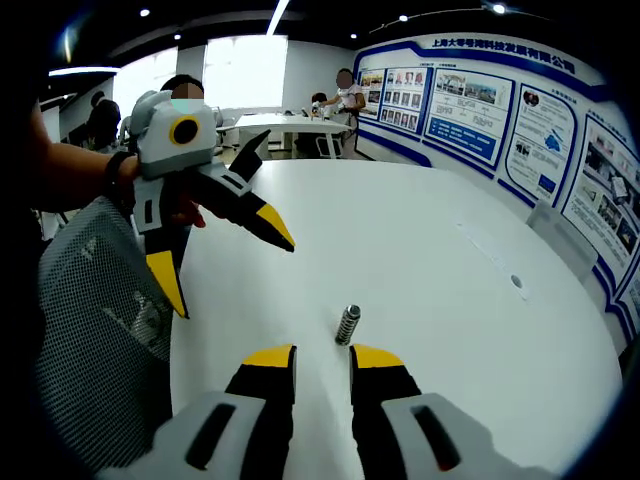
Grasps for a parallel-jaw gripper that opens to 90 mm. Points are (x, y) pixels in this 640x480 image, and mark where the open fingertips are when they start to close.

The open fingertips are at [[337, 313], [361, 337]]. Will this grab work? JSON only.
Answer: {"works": true}

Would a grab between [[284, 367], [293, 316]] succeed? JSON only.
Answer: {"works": false, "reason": "misses"}

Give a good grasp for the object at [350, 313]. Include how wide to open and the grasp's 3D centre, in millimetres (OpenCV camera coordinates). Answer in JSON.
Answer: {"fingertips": [[333, 315], [360, 338]], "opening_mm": 36, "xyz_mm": [22, 77, 192]}

